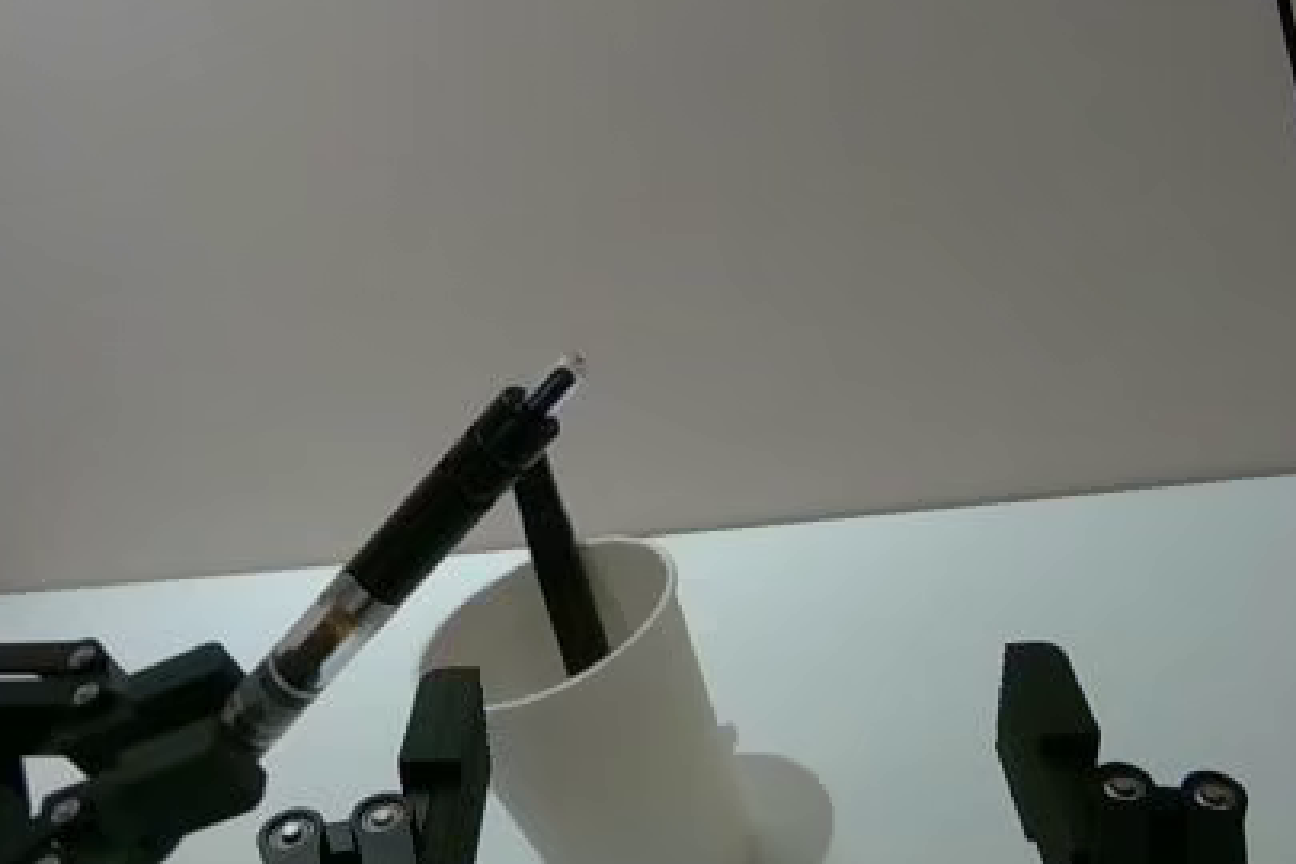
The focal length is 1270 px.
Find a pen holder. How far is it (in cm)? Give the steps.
Position in the image: (612, 772)
Edge pixels: (507, 808), (707, 692)
Size in the image = √((707 − 507)² + (808 − 692)²) = 231 px
Physical size ≈ 7.0 cm
Depth = focal length × physical size ÷ size in the image = 1270 × 7.0 ÷ 231 = 38.5 cm
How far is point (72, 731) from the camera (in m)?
0.231
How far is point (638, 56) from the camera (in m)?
0.554
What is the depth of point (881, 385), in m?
0.585
